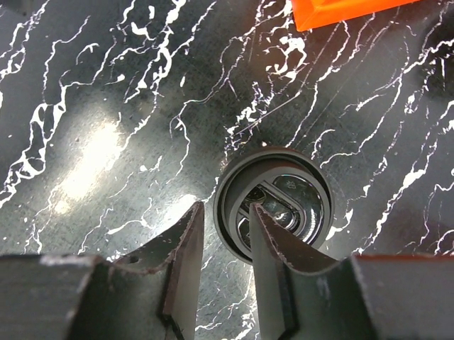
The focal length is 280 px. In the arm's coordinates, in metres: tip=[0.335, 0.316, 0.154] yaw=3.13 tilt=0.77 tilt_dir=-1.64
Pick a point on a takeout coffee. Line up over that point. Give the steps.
Takeout coffee: at (298, 205)
Going straight down, the gripper lands at: (223, 194)
Gap right in the image ≈ 0.049 m
Gap up in the image ≈ -0.006 m
Image right, in the arm's axes = (cos(yaw), sin(yaw)) = (cos(3.13), sin(3.13)) = (-1.000, 0.012)
Image up, in the arm's axes = (-sin(yaw), cos(yaw)) = (-0.012, -1.000)
Move = gap right × image right + gap up × image up = 0.049 × (-1.000, 0.012) + (-0.006) × (-0.012, -1.000) = (-0.049, 0.007) m
New position = tip + move = (0.335, 0.316) + (-0.049, 0.007) = (0.286, 0.323) m
Length of the move = √((-0.049)² + 0.007²) = 0.049 m
Already lined up (within 0.02 m)? 0.049 ≥ 0.02, so no
